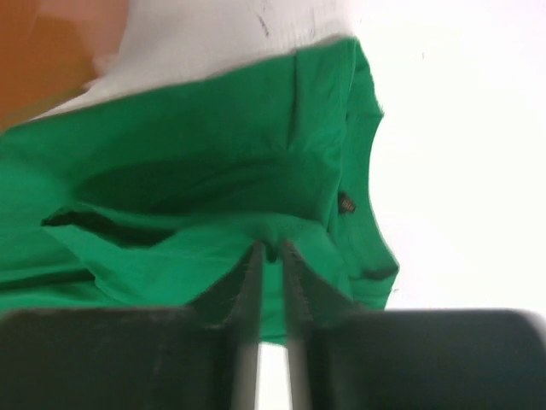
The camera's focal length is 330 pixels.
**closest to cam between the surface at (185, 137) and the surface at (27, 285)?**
The surface at (185, 137)

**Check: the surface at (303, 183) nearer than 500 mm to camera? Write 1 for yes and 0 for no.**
1

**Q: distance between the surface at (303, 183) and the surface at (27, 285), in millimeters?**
About 235 mm

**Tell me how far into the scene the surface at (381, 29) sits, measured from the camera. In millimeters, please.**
About 210 mm

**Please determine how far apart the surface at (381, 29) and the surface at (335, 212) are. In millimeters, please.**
About 127 mm

